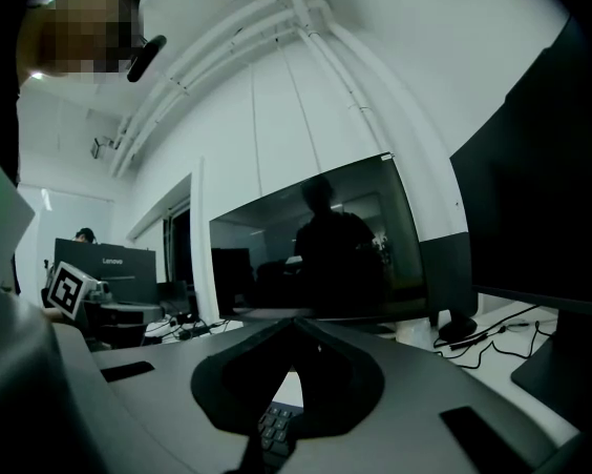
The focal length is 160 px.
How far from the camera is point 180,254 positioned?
1.39 meters

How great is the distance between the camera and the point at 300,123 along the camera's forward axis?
0.70 meters

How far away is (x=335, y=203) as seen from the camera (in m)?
0.35

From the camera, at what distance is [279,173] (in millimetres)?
719

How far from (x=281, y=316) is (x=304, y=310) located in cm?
7.3

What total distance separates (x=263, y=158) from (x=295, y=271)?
64.6cm

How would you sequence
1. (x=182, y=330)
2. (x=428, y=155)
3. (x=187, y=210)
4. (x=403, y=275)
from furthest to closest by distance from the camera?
1. (x=187, y=210)
2. (x=182, y=330)
3. (x=428, y=155)
4. (x=403, y=275)

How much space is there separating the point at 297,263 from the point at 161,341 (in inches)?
26.94

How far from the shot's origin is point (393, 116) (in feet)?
1.67

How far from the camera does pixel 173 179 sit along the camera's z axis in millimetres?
1148

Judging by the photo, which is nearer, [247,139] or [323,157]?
[323,157]

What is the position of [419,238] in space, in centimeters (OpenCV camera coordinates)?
(40.5, 0.2, 44.7)

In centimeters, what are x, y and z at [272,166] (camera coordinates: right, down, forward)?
(-11.5, -34.7, 74.0)

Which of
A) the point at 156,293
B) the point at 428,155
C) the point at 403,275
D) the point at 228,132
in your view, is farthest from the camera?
the point at 228,132

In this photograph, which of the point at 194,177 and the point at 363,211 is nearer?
the point at 363,211

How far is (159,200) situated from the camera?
124.2cm

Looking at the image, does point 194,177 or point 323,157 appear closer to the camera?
point 323,157

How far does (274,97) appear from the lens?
0.80 meters

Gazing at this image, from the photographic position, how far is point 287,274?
1.300ft

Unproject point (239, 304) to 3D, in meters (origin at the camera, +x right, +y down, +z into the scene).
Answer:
(-0.177, 0.213, 0.460)

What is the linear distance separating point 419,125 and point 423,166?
15.3 cm

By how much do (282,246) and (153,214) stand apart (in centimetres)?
193.1

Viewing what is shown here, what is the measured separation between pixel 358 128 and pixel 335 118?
0.22m
